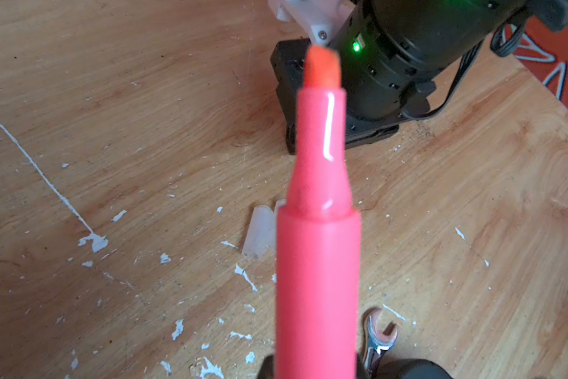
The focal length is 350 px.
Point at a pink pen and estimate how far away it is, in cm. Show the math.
Pixel: (318, 223)
Opposite edges: (277, 269), (358, 271)
Size in the image = √((358 − 277)² + (271 − 269)²) = 81 px
Physical size ≈ 1.4 cm
Depth = focal length × physical size / size in the image = 350 × 1.4 / 81 = 6.0 cm
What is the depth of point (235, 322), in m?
0.234
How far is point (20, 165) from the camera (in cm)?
23.7
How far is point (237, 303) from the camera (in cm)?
23.9
